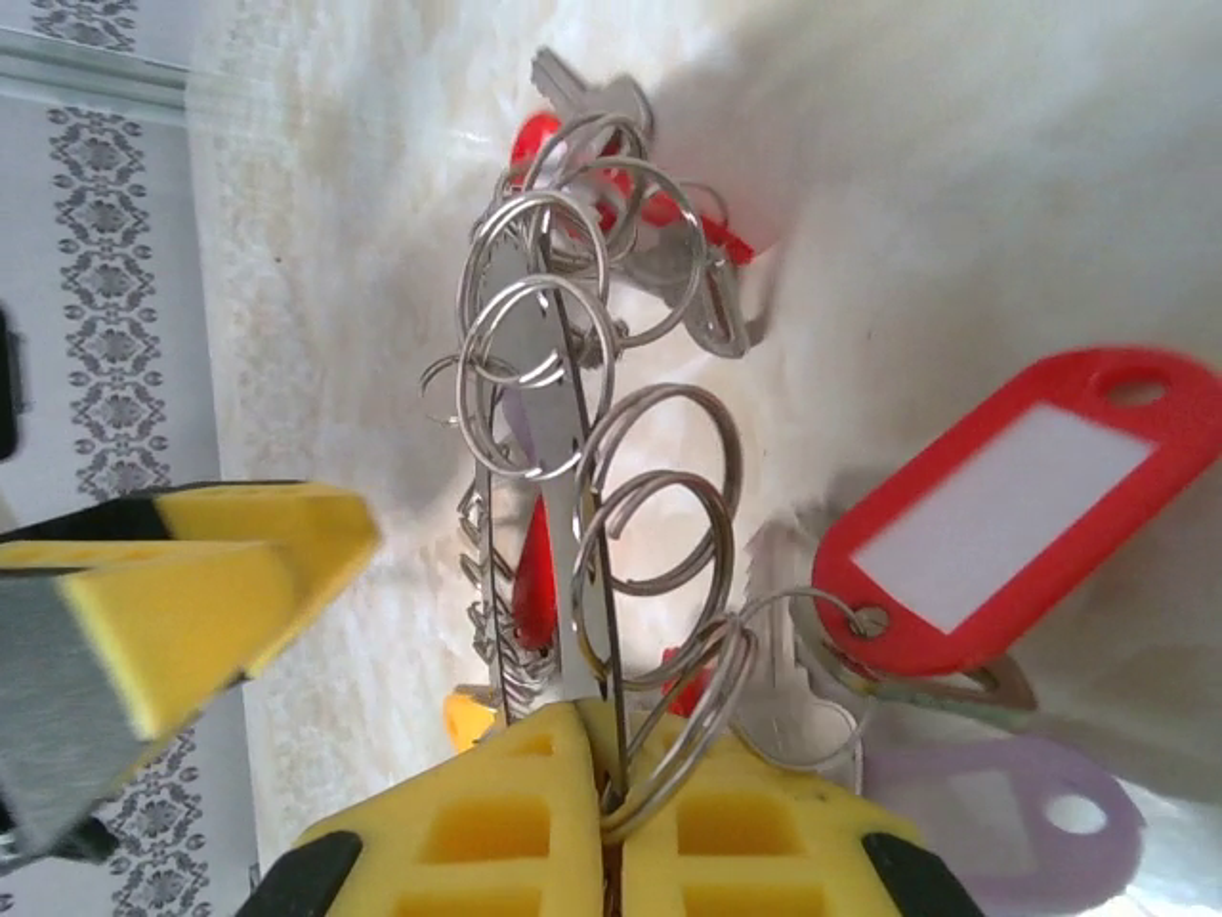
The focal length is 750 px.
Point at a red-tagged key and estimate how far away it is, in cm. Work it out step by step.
Pixel: (978, 535)
Edge pixels: (842, 649), (1198, 363)
Span in the image = sqrt((1198 - 842)^2 + (649 - 363)^2) = 457 px
Actual span: about 4.9 cm
Distance from the camera = focal length * actual span / span in the image = 750 * 4.9 / 457 = 8.0 cm
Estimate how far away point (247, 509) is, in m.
0.204
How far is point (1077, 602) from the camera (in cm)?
9.3
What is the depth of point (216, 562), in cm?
14.9
